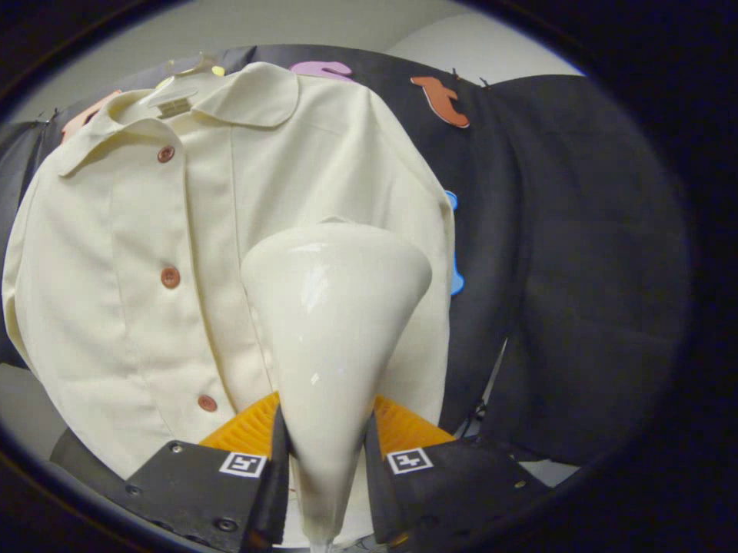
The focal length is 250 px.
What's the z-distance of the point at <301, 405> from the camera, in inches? Its depth is about 3.7 in.
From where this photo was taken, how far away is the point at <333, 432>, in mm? Roughly 89 mm from the viewpoint.
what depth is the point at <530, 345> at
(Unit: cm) About 65.2 cm.
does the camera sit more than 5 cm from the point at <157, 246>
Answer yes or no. yes
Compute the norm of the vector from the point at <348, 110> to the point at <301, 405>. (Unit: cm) Estimated: 25.7 cm.
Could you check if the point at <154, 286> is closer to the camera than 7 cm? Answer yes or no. no
